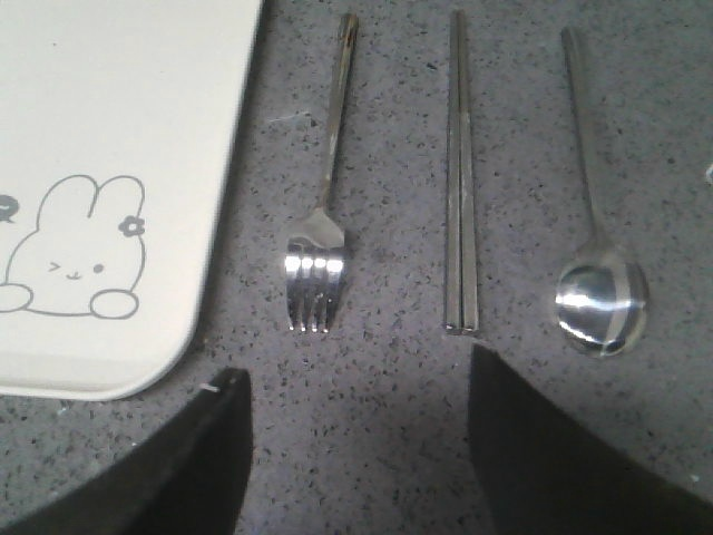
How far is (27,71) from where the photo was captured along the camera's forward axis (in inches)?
11.62

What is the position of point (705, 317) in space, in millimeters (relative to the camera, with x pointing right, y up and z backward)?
(145, -26, -228)

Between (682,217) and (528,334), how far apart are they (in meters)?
0.093

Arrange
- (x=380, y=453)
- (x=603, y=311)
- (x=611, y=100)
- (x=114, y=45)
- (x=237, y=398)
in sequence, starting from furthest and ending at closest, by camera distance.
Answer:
1. (x=114, y=45)
2. (x=611, y=100)
3. (x=603, y=311)
4. (x=380, y=453)
5. (x=237, y=398)

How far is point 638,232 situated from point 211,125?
0.208 meters

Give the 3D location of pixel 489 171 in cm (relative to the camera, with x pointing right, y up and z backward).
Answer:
(6.5, 4.0, -26.2)

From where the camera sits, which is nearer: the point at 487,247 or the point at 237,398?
the point at 237,398

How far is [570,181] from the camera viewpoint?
0.258m

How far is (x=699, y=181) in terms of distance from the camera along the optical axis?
0.257 metres

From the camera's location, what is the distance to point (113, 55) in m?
0.299

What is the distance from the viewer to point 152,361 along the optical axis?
8.83 inches

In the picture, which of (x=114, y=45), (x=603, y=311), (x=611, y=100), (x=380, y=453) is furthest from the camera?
(x=114, y=45)

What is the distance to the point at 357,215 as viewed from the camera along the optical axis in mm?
253

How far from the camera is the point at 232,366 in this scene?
224 millimetres

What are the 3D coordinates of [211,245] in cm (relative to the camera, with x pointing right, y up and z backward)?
(-6.2, 0.4, -24.0)

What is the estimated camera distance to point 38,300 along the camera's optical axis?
237mm

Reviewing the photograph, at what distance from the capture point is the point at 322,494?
0.669 feet

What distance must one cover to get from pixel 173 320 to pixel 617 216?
201 mm

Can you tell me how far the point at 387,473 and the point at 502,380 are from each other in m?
0.121

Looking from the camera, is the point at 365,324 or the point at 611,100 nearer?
the point at 365,324

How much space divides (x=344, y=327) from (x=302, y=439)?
0.156 ft

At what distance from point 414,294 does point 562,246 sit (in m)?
0.069

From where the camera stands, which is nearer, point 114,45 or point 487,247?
point 487,247
